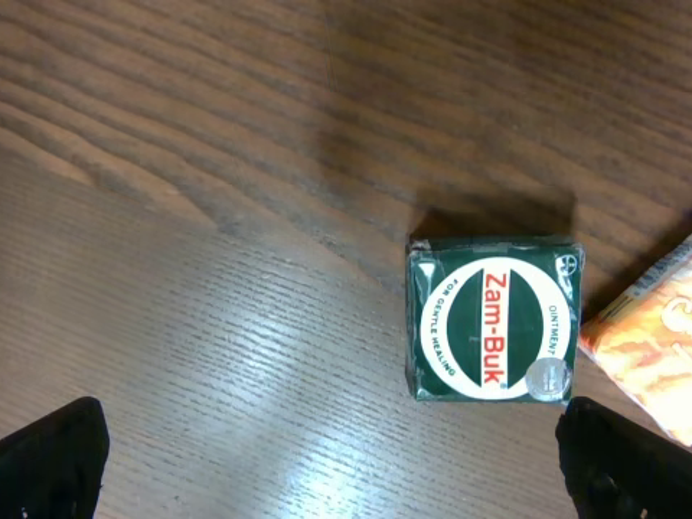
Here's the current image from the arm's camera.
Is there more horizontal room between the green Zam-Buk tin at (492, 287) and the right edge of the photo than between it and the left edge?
no
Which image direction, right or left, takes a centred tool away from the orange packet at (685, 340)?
left
